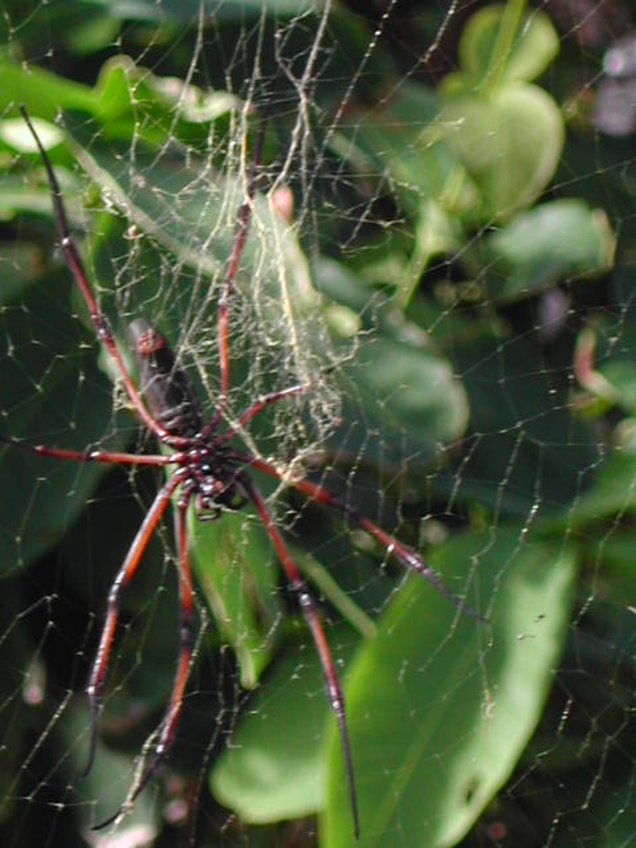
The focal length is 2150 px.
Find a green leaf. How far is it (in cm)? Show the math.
Location: (451, 692)
Edge pixels: (366, 846), (533, 541)
Size in the image = √((533 - 366)² + (846 - 541)²) = 348 px
True size ≈ 5.8 cm
Distance from the camera = focal length × true size / size in the image = 2150 × 5.8 / 348 = 35.8 cm
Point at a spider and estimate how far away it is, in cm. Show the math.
Location: (202, 482)
Edge pixels: (21, 106), (355, 832)
Size in the image = √((355 - 21)² + (832 - 106)²) = 799 px
True size ≈ 14.2 cm
Distance from the camera = focal length × true size / size in the image = 2150 × 14.2 / 799 = 38.2 cm
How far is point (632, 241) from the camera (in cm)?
40.6
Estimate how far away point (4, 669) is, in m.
0.378
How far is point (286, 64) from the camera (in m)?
0.392
